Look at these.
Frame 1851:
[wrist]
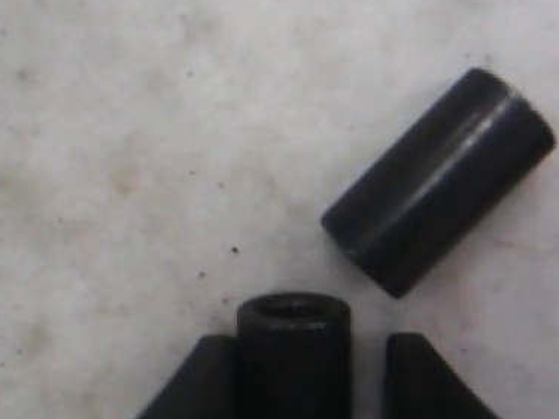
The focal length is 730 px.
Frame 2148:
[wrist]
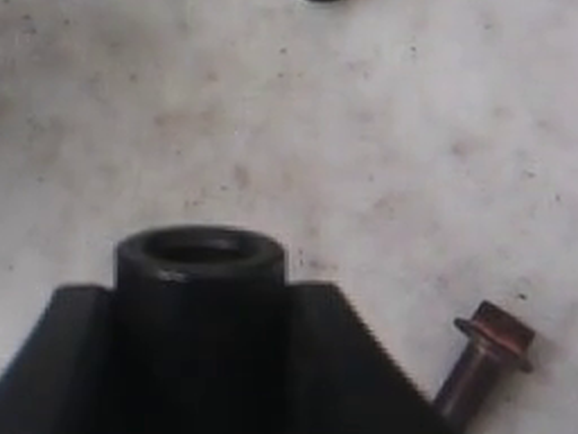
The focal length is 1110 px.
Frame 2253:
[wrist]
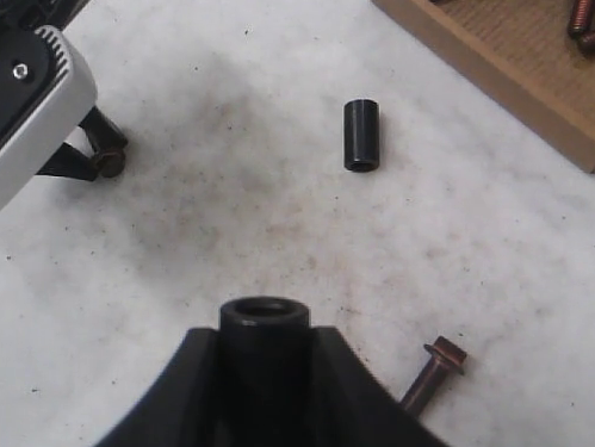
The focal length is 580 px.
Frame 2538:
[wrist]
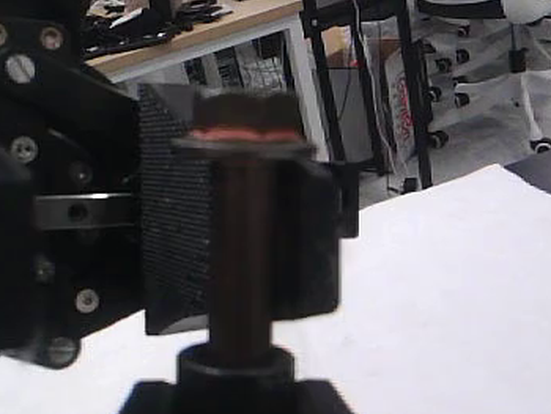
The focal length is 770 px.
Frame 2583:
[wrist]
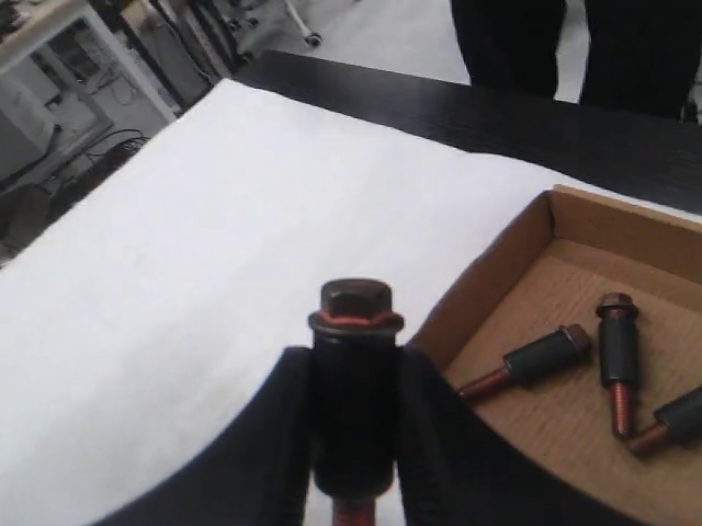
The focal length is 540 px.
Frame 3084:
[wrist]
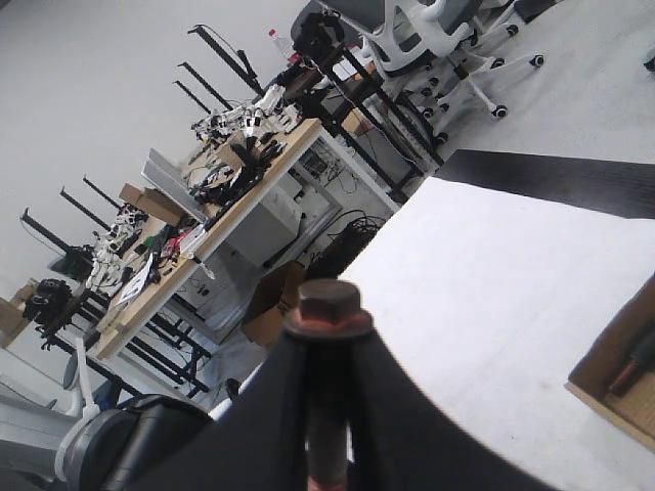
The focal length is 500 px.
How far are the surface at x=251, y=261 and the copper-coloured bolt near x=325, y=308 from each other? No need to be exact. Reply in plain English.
Measured point to point, the surface at x=251, y=261 and the copper-coloured bolt near x=325, y=308 are 3438 mm apart.

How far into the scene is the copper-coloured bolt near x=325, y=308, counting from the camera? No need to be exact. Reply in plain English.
The z-distance from the camera to the copper-coloured bolt near x=325, y=308 is 104 mm.

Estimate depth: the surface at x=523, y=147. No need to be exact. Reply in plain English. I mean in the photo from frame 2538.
The surface at x=523, y=147 is at a depth of 2538 mm.

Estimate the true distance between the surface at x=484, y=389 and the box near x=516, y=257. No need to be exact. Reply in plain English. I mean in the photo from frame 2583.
From the surface at x=484, y=389 to the box near x=516, y=257 it is 84 mm.

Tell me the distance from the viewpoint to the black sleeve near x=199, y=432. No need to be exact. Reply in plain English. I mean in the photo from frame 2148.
Measured from the camera, the black sleeve near x=199, y=432 is 109 mm away.

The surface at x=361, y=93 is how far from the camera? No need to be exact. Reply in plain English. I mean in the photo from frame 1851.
In camera coordinates, the surface at x=361, y=93 has a depth of 120 mm.

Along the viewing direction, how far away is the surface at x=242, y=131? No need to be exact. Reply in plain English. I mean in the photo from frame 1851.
The surface at x=242, y=131 is at a depth of 121 mm.

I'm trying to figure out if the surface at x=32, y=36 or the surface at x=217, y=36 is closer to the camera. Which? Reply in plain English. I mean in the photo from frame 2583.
Of the two, the surface at x=32, y=36 and the surface at x=217, y=36, the one nearest the camera is the surface at x=32, y=36.

